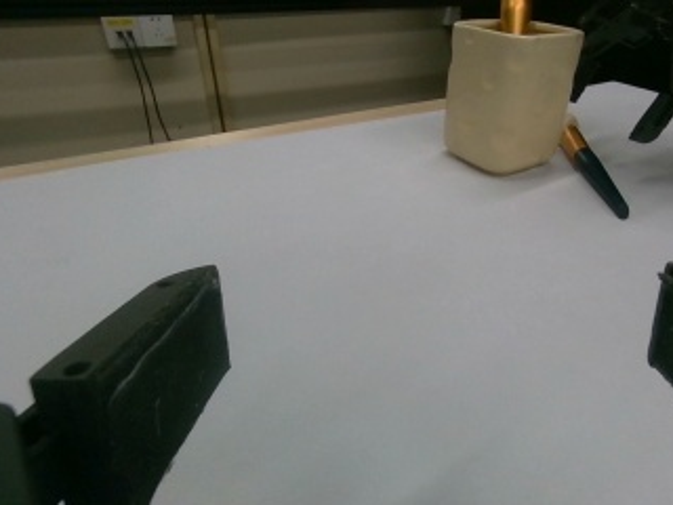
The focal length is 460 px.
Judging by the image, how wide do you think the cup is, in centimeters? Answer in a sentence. It's about 9.5 centimetres across.
